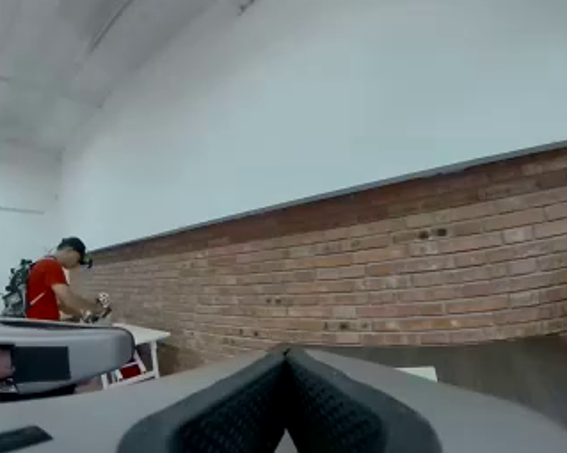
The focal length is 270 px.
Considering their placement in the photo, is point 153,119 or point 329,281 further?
point 153,119

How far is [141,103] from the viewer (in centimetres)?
208.8

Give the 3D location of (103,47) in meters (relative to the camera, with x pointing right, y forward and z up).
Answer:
(-1.702, 1.952, 1.657)

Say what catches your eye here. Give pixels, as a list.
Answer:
- table [544,382]
- board [420,375]

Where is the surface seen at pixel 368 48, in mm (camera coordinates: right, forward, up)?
(371, 1008, 780)

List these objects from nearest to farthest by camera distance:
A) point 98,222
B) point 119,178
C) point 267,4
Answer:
point 267,4 < point 119,178 < point 98,222

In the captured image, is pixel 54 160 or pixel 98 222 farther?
pixel 54 160

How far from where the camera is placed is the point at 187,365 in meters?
1.68

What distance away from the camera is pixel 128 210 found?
1.99 metres

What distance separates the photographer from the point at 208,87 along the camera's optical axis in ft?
5.17

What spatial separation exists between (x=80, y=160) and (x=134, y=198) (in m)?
1.79

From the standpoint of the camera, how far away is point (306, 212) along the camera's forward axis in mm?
1284

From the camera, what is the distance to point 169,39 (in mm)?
1976

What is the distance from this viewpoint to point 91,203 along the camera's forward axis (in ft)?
8.21

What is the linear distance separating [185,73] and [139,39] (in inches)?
33.78

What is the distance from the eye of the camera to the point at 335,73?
109.4 centimetres

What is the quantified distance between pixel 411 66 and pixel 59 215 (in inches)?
175.23

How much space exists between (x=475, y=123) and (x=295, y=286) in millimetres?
1030
